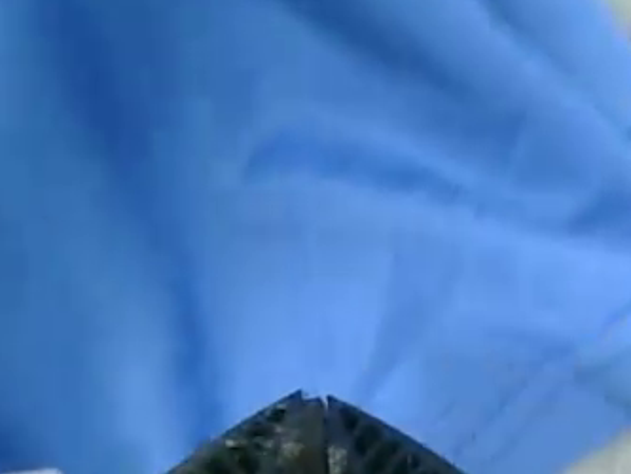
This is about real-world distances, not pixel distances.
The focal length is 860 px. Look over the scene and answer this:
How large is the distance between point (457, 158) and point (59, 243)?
0.082m

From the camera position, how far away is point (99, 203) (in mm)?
178

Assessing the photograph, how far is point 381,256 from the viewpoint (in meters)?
0.179

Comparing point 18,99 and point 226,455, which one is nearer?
point 226,455

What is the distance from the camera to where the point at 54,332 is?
180mm

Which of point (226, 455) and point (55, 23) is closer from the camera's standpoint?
point (226, 455)

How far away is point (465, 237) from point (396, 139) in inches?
0.98

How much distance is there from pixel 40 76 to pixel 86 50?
0.40 inches

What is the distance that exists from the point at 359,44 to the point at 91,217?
0.063 m

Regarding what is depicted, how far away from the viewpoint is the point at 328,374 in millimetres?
182

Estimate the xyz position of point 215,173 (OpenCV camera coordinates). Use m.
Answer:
(-0.020, -0.013, 0.177)

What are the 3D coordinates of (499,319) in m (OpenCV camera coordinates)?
(0.039, 0.018, 0.182)

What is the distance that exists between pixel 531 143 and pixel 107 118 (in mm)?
84

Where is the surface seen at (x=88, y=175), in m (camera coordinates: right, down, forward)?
(-0.045, -0.012, 0.177)

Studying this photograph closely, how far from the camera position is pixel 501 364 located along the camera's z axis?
0.604 feet

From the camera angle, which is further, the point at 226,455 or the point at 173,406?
the point at 173,406

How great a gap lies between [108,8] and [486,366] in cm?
10.5

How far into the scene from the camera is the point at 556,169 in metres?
0.175

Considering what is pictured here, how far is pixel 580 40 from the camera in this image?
173 millimetres

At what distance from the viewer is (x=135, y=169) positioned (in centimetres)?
17.7

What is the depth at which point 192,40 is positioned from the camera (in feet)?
0.569
